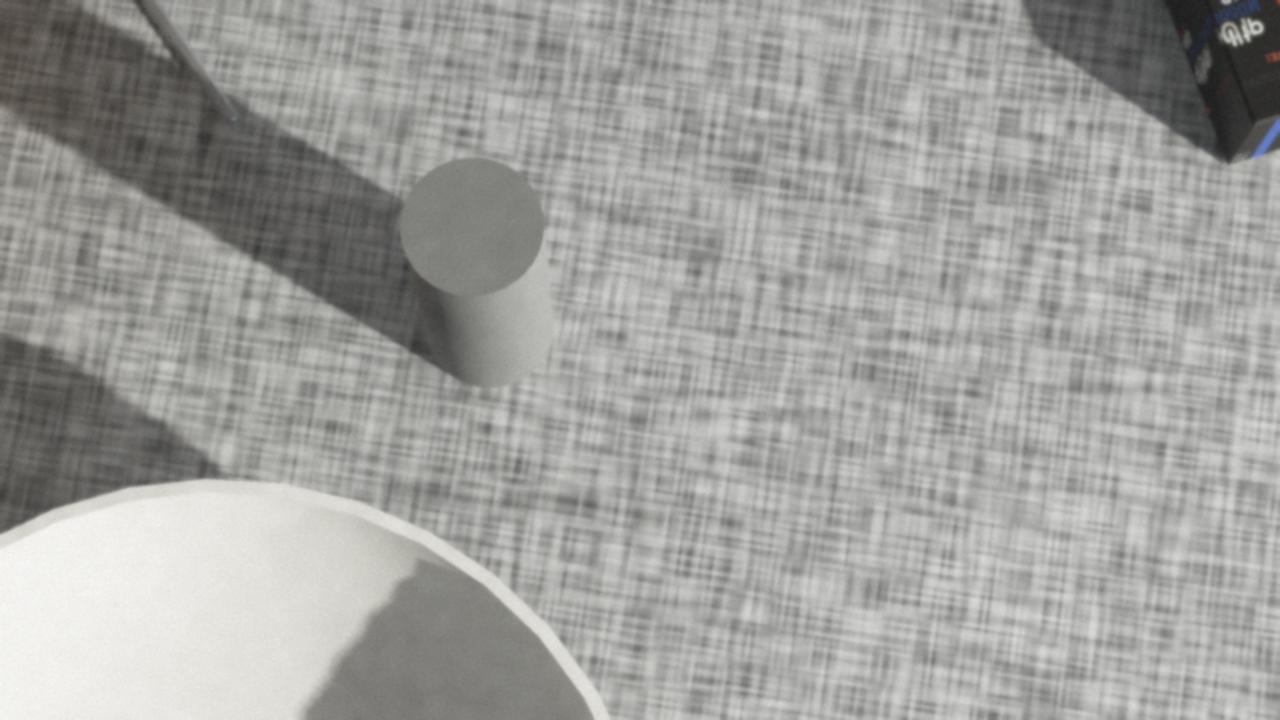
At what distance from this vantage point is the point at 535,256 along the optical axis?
62.7cm

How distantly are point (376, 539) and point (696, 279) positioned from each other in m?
0.111

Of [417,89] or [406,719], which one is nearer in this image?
[406,719]

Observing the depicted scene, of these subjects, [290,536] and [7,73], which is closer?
[290,536]

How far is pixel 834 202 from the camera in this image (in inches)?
28.36

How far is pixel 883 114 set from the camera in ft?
2.380

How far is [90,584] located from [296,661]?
50mm

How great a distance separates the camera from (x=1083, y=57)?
0.729 m

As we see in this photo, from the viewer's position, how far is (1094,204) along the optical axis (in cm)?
72.0

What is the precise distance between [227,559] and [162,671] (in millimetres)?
33

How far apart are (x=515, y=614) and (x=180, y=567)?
82 millimetres

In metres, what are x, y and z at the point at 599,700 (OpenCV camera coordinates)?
(-0.009, 0.073, 0.637)

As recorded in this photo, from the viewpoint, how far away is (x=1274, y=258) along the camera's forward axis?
718 mm

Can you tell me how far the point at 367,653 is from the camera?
2.224ft

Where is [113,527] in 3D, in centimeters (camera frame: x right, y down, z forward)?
(-11.7, 3.7, 65.7)

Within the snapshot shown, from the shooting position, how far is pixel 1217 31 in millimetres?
698
